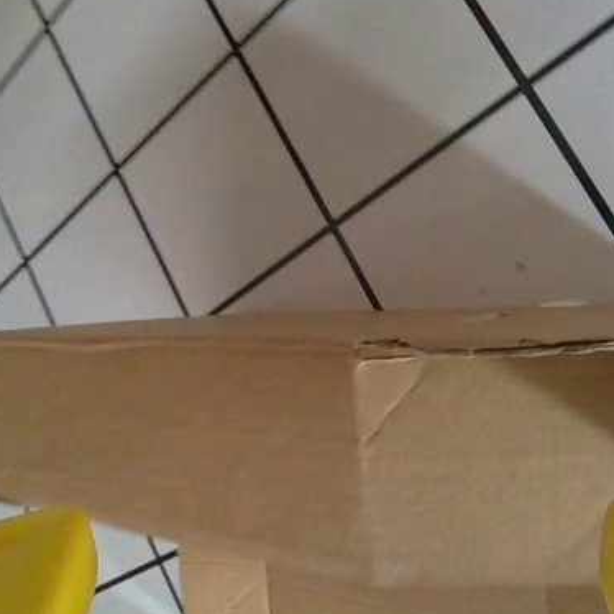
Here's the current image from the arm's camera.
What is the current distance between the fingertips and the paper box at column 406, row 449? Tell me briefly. Roughly 3.3 centimeters.
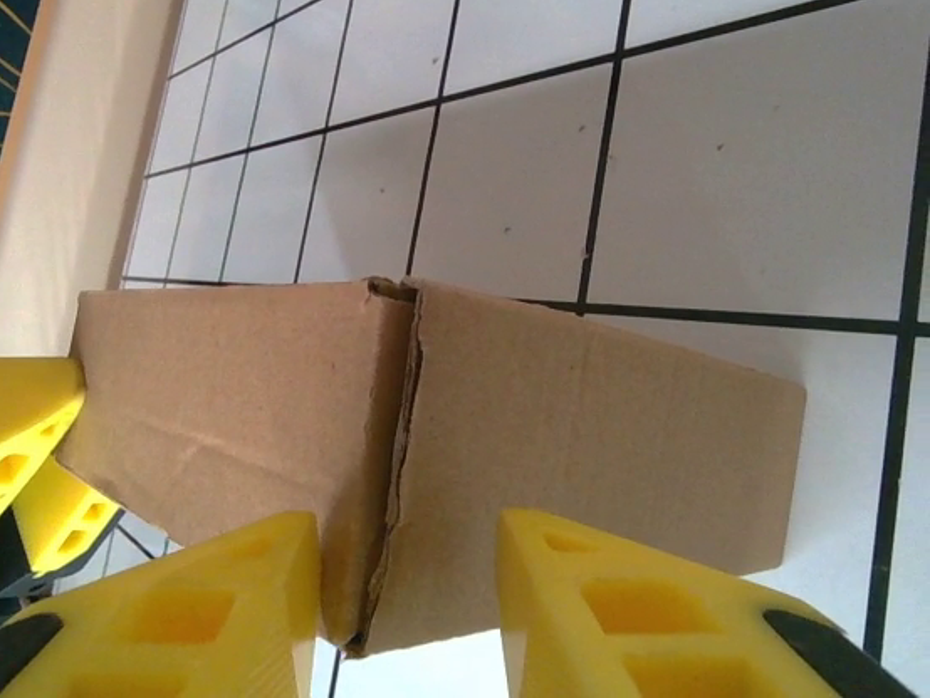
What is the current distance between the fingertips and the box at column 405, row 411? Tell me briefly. Roughly 1.9 centimeters.
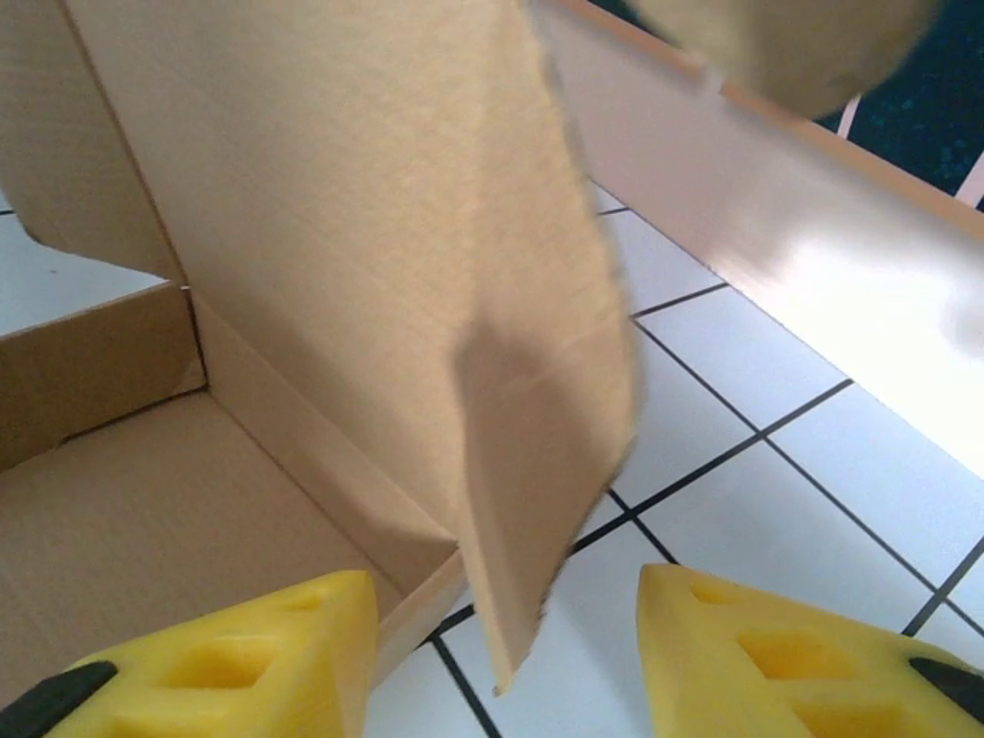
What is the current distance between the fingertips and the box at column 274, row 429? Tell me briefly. Roughly 16.3 centimeters.
